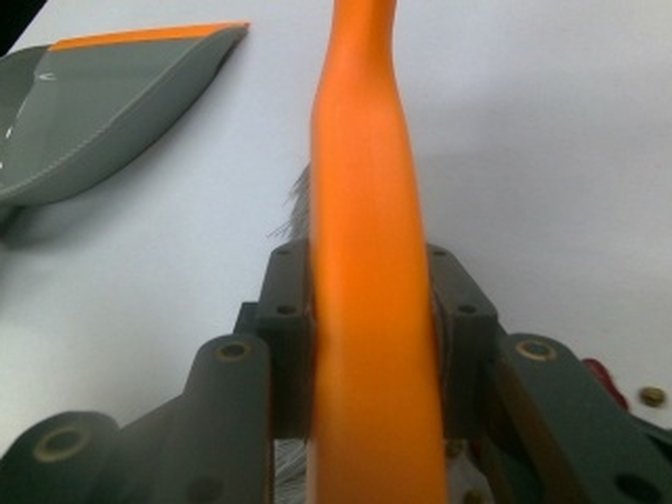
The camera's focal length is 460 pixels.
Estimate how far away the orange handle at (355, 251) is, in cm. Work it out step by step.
True size ≈ 2.2 cm
Endpoints: (311, 252), (425, 251)
Apparent size = √((425 − 311)² + (252 − 251)²) = 114 px
Depth = focal length × true size ÷ apparent size = 460 × 2.2 ÷ 114 = 8.9 cm
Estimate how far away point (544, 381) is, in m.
0.062
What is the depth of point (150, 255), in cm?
19.6
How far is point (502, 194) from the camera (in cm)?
14.5
